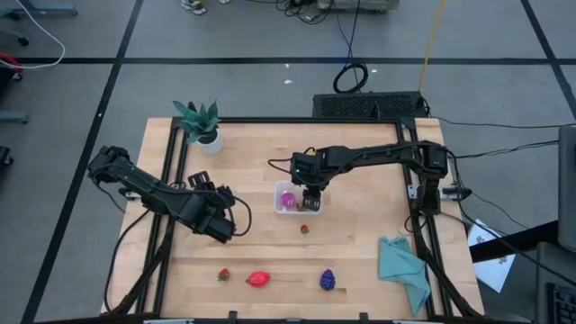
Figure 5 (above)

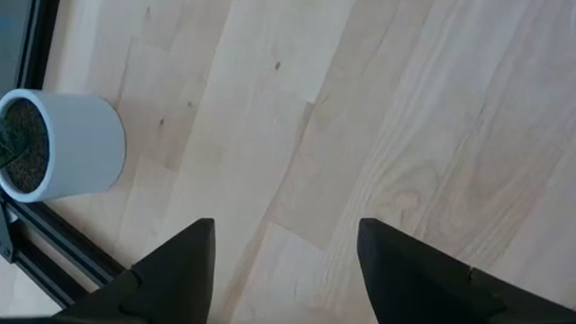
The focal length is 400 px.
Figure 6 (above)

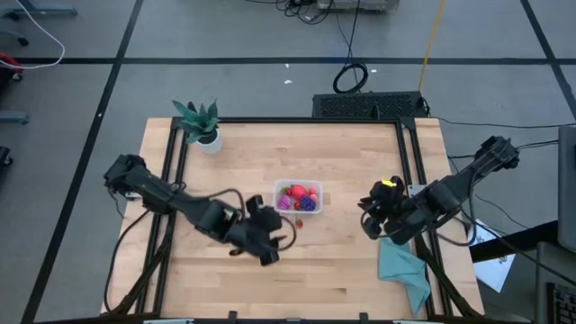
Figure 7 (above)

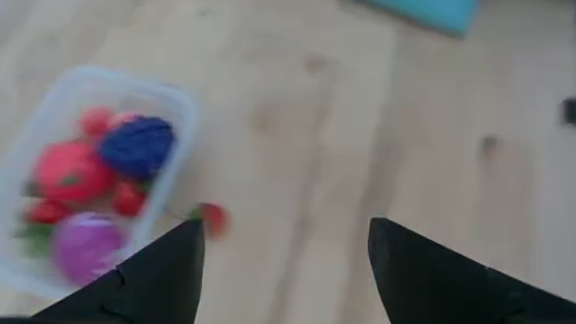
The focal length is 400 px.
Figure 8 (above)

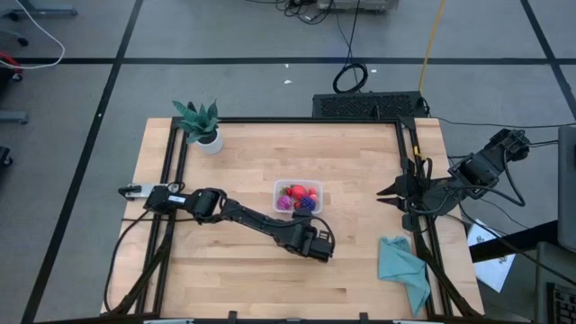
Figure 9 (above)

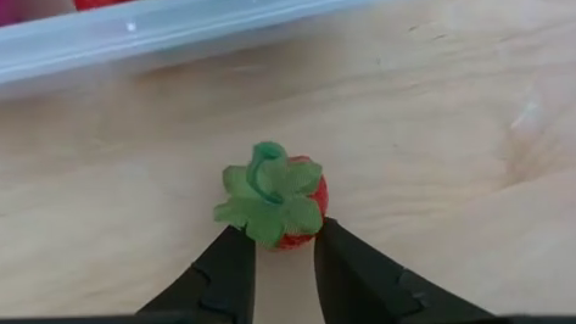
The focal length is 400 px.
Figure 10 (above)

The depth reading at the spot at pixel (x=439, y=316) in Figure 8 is 7.5 cm.
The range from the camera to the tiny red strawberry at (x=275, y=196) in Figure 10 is 9.5 cm.
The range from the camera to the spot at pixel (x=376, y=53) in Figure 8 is 40.9 cm.
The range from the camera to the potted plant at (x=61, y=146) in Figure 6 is 29.8 cm.
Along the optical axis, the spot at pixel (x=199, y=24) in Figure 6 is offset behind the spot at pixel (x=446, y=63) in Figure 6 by 7.3 cm.
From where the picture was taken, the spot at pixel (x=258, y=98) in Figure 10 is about 12.3 cm away.
